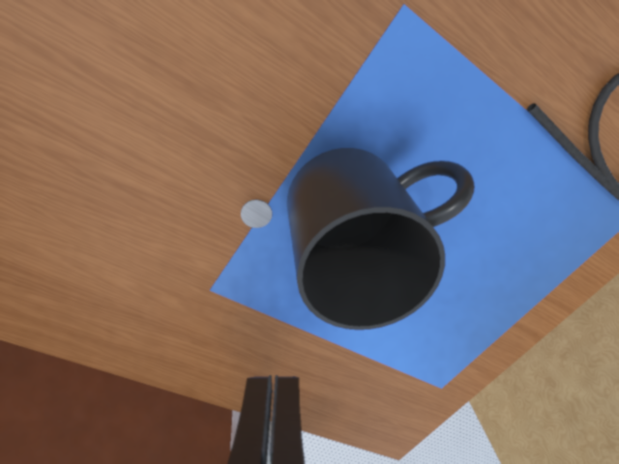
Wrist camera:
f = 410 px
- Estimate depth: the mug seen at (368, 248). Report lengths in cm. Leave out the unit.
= 31.6
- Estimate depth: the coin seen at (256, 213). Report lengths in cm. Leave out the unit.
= 30.4
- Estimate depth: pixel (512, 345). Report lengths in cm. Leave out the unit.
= 41.5
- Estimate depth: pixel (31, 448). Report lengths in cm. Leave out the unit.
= 50.5
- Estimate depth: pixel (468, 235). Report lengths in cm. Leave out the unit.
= 33.8
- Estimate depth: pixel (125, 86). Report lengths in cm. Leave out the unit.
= 25.3
